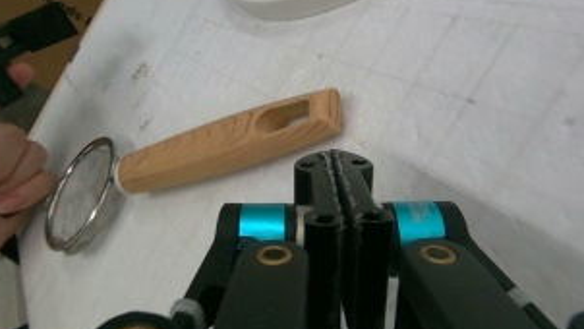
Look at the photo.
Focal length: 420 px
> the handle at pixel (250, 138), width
0.8 inches
